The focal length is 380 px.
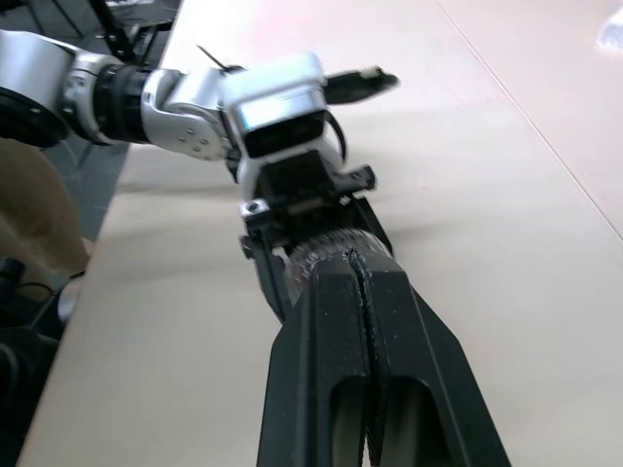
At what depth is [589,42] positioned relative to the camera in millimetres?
406

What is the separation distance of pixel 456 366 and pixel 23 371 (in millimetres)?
359

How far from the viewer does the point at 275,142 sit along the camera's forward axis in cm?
18.5

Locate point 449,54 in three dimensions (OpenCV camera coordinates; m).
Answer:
(0.153, -0.202, 0.424)

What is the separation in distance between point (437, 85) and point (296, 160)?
0.255 metres

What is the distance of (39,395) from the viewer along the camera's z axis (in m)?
0.295

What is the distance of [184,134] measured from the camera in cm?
27.0

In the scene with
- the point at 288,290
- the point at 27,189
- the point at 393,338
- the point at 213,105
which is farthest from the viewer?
the point at 27,189

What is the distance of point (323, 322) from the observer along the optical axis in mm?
65

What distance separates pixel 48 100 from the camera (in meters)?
0.263

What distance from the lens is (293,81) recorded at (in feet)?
0.527

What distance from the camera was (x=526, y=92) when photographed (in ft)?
1.202

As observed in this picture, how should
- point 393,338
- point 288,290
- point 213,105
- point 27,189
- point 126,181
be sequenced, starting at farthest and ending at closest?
point 27,189 > point 126,181 > point 213,105 > point 288,290 > point 393,338

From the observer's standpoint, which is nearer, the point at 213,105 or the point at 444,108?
the point at 213,105

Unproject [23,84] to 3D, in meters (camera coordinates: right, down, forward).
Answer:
(-0.196, -0.102, 0.255)

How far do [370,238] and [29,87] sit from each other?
0.254 m

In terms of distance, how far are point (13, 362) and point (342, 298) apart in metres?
0.346

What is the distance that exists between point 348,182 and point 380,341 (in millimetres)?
155

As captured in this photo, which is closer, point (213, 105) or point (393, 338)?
point (393, 338)

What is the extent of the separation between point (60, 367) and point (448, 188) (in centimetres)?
30.5

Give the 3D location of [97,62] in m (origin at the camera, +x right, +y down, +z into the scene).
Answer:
(-0.153, -0.122, 0.268)

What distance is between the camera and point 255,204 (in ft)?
0.691

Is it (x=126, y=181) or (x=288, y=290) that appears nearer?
(x=288, y=290)
